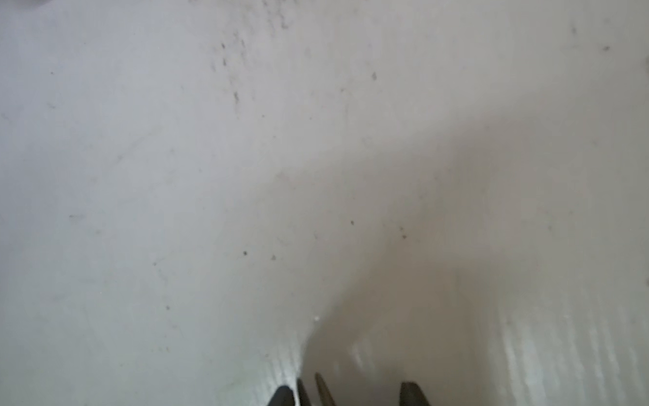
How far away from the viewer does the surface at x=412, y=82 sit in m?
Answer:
0.092
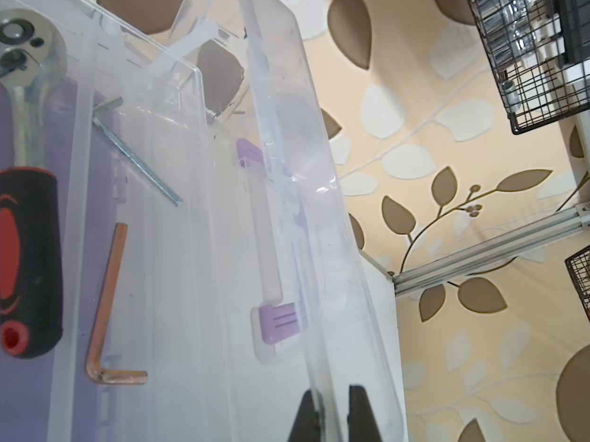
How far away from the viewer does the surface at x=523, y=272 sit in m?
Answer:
0.554
